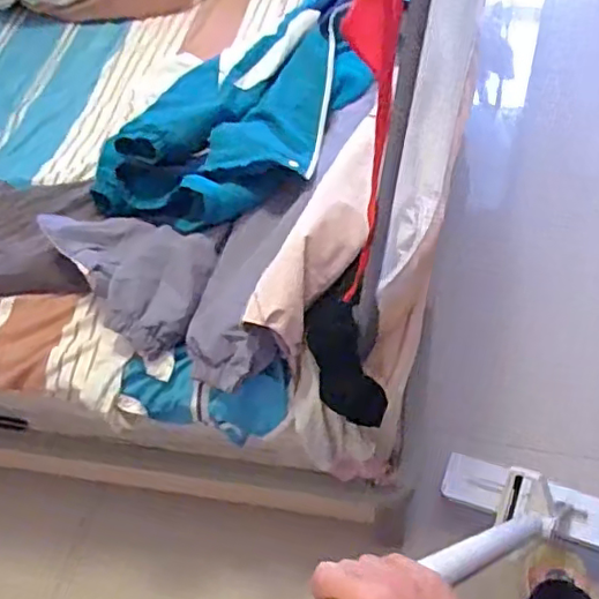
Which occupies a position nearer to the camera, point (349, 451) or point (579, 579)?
point (349, 451)

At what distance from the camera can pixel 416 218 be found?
0.902 m

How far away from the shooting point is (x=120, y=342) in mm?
942

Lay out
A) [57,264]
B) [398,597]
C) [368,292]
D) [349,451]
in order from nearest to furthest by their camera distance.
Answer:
[398,597] → [368,292] → [349,451] → [57,264]

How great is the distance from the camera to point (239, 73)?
1083 millimetres

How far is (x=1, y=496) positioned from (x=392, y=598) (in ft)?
3.630

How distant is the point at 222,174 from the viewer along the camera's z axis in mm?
990

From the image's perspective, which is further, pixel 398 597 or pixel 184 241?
pixel 184 241

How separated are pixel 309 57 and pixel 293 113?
137 mm

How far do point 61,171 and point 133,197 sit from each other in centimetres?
24.9

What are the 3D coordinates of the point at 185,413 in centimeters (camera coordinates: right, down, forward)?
(-16.1, 16.2, 95.6)

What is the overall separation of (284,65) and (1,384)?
2.150 feet

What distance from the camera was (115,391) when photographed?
0.938 meters

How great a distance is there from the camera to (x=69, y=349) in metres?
0.965

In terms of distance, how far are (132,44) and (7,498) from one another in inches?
36.29

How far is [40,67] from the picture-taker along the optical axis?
4.472ft

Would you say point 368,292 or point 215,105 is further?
point 215,105

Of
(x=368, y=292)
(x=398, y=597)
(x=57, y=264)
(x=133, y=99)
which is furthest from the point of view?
(x=133, y=99)

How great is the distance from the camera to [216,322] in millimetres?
869

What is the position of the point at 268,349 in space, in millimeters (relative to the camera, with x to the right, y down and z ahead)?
(-39, 64, 860)

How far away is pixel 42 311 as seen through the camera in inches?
39.63

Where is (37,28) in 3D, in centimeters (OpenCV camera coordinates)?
(-54.1, -56.1, 143.3)

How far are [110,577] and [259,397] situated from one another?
697 mm
